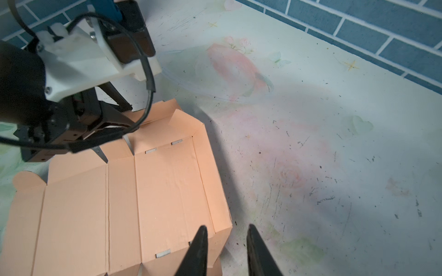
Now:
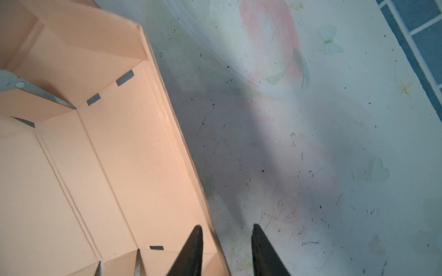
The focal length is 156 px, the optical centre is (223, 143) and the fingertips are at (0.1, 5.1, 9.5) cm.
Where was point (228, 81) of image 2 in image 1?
[217, 105]
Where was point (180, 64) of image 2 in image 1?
[185, 105]
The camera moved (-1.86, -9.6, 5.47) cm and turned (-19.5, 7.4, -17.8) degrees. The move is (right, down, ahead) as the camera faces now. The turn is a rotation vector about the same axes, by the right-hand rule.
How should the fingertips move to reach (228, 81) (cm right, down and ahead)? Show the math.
Same point in image 1: (217, 105)
Lens distortion: small
Corrected for the turn = (217, 105) rotated by (19.5, -7.4, 17.8) degrees = (217, 38)
Parallax in y = 38 − 81 = -43 px
Pixels from centre = 38 − 143 = -105 px
Depth = (focal length × move down − pixels from centre × move ahead) / parallax = (156 × (-9.6) − (-105) × 5.47) / (-43) = (-1497.6 − (-574.35)) / (-43) = -923.25 / (-43) = 21.5 cm
Right of the camera ≈ 0.7 cm
Down from the camera ≈ -7.9 cm
From the fingertips = (right, down, depth) − fingertips = (0.7, -7.9, 21.5) − (0.1, 5.1, 9.5) = (0.6, -13.0, 12.0) cm
Between the fingers? no
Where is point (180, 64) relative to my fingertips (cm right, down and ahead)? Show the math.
Same point in image 1: (185, 105)
Lens distortion: small
Corrected for the turn = (185, 105) rotated by (19.5, -7.4, 17.8) degrees = (180, 22)
Parallax in y = 22 − 64 = -42 px
Pixels from centre = 22 − 143 = -121 px
Depth = (focal length × move down − pixels from centre × move ahead) / parallax = (156 × (-9.6) − (-121) × 5.47) / (-42) = (-1497.6 − (-661.87)) / (-42) = -835.73 / (-42) = 19.9 cm
Right of the camera ≈ -5.5 cm
Down from the camera ≈ -9.4 cm
From the fingertips = (right, down, depth) − fingertips = (-5.5, -9.4, 19.9) − (0.1, 5.1, 9.5) = (-5.6, -14.5, 10.4) cm
Between the fingers? no
